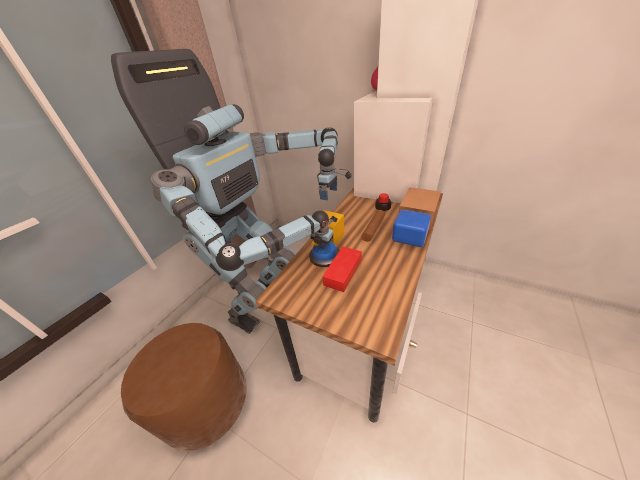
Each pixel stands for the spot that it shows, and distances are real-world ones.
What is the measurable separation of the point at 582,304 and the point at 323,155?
7.064 ft

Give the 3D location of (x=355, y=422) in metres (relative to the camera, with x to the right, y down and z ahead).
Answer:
(0.190, 0.977, 1.343)

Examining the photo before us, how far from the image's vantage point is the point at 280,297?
3.548 ft

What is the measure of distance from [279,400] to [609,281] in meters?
2.284

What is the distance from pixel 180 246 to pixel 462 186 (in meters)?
2.093

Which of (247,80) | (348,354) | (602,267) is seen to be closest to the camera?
(348,354)

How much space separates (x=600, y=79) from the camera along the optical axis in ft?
3.955

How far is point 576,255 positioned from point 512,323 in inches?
24.35

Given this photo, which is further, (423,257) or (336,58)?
(336,58)

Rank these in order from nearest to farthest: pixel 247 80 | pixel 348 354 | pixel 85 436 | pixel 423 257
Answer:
pixel 348 354 < pixel 423 257 < pixel 85 436 < pixel 247 80

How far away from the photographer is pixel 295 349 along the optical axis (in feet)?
4.357

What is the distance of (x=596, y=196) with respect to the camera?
1461 mm

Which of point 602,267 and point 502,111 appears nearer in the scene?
point 502,111

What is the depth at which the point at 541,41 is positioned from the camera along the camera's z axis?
4.012ft

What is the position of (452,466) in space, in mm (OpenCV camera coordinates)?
(621, 1061, 1175)

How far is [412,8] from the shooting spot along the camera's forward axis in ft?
3.769

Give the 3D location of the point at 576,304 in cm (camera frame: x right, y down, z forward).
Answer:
(183.6, 46.2, 179.5)

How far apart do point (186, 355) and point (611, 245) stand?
254.5 centimetres

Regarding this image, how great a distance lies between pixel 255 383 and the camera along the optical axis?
1544 millimetres

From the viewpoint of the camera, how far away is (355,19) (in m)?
1.509

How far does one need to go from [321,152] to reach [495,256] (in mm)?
1680

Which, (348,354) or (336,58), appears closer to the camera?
(348,354)

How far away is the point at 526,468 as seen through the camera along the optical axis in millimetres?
1149
